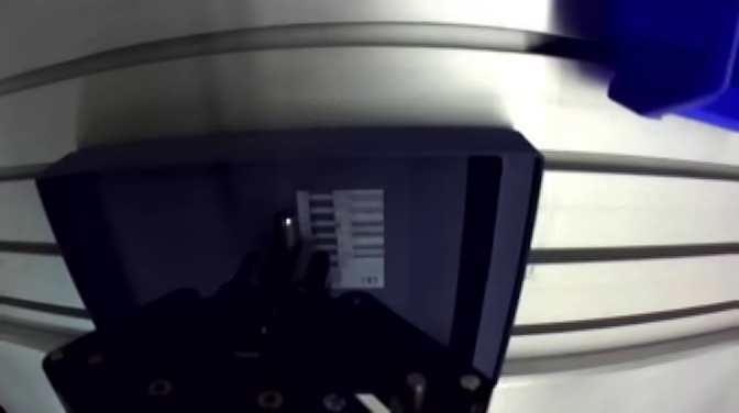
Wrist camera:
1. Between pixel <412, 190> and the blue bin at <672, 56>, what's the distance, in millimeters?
About 113 mm, straight-line.
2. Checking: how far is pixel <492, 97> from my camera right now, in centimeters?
That's 15.8 cm.
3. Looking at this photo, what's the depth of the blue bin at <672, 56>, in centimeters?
It's 9.9 cm away.
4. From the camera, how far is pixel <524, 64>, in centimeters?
The camera is 15.1 cm from pixel <524, 64>.
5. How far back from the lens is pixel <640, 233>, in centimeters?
Approximately 18.6 cm.
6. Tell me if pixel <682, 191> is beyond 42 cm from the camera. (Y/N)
N.
